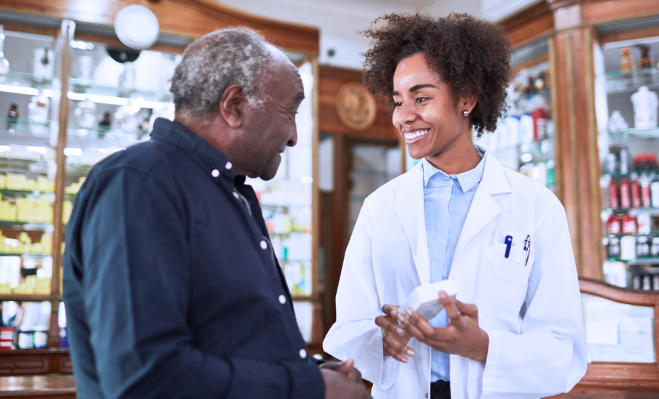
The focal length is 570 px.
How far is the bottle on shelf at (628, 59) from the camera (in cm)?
428.9
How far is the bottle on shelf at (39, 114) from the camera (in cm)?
423.8
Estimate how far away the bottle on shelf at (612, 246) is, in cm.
414.1
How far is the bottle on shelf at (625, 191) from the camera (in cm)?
417.6
